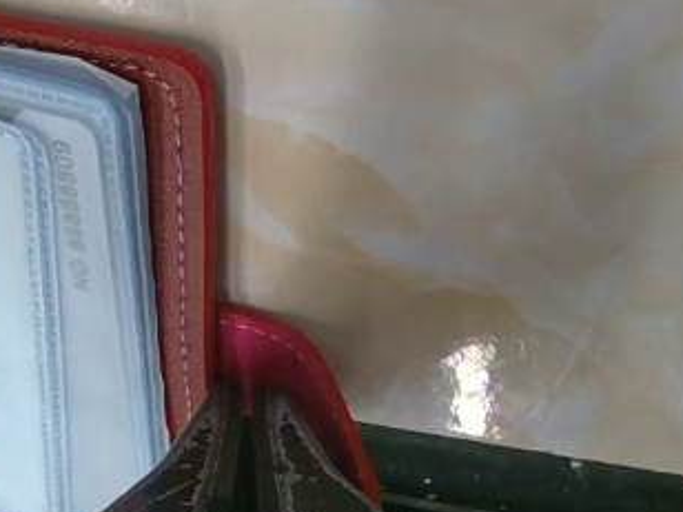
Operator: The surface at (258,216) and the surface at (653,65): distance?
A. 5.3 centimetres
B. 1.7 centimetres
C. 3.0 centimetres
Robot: A
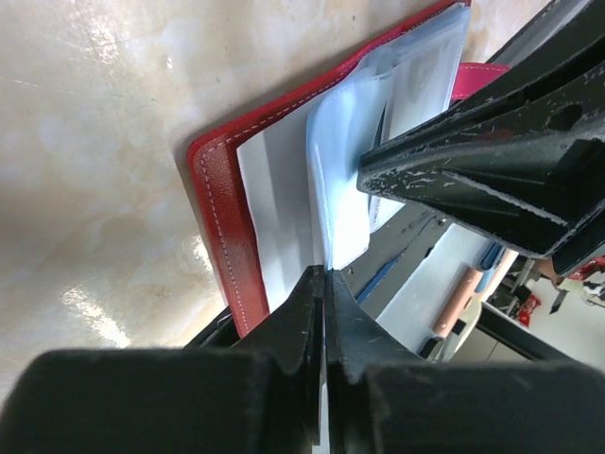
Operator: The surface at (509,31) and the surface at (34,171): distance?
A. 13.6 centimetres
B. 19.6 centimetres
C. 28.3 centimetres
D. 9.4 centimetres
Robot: C
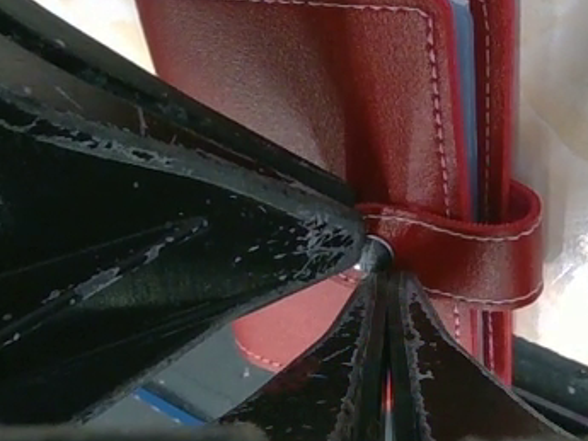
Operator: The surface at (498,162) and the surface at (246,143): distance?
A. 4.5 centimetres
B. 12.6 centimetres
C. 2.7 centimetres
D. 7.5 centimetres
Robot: A
